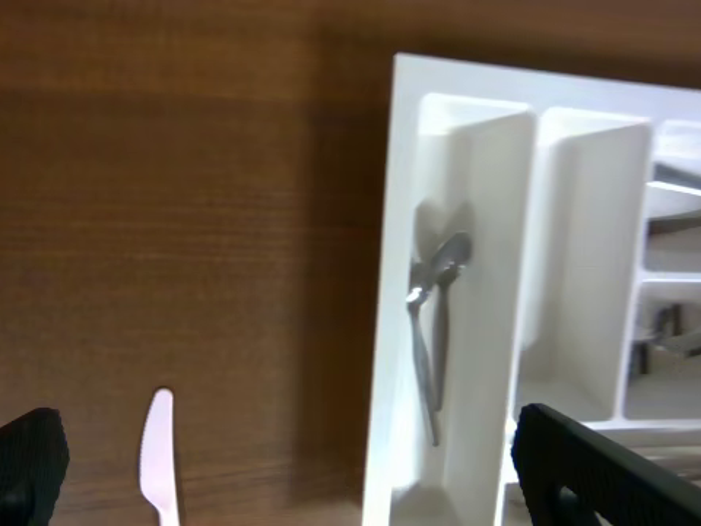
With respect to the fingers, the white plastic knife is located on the left.
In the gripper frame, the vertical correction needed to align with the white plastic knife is 17.4cm down.
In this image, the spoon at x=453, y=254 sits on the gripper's right.
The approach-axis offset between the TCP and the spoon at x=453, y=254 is 21.6cm.
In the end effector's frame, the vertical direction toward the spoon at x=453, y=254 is down.
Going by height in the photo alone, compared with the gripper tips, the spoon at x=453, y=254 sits higher.
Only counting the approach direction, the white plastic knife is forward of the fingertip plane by 15.6cm.
